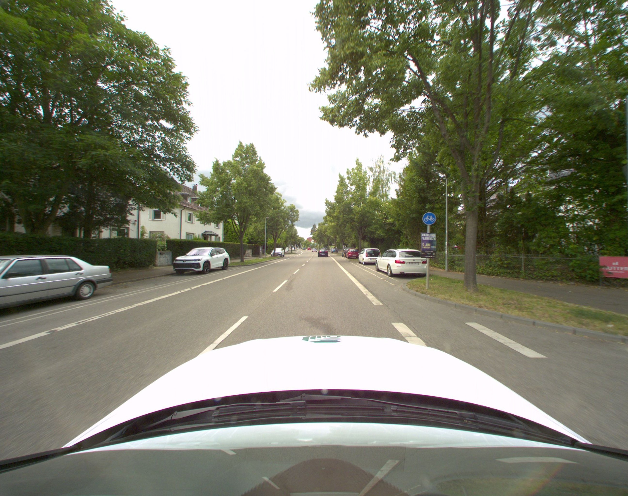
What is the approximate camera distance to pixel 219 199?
20.0 meters

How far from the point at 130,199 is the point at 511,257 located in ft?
67.2

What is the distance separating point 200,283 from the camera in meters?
10.4

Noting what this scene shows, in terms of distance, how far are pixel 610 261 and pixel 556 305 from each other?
523cm

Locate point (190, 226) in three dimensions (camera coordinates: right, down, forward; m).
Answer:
(-17.65, -2.71, 32.49)

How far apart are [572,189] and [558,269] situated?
10.5 feet

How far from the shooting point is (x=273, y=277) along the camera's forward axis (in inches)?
484

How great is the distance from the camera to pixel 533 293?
697 centimetres

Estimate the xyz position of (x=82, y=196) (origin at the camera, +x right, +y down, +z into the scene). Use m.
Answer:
(-14.69, -3.08, 14.62)

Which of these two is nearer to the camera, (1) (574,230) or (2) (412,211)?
(1) (574,230)

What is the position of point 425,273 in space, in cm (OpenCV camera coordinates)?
(536, 131, 1178)

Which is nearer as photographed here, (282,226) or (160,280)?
(160,280)

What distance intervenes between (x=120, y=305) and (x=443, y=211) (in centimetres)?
1658

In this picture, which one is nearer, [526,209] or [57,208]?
[526,209]

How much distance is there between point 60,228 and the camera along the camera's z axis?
14.5 meters

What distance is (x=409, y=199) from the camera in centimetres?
1637

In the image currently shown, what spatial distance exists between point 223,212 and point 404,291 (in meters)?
17.9

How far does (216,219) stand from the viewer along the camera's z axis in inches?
795

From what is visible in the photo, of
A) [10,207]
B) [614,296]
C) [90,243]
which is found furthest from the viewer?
[10,207]

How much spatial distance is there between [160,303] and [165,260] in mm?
13781

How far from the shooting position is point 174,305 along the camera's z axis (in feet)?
21.3

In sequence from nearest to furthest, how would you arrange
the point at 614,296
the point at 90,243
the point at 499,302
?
1. the point at 499,302
2. the point at 614,296
3. the point at 90,243

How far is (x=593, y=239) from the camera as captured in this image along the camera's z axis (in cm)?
859
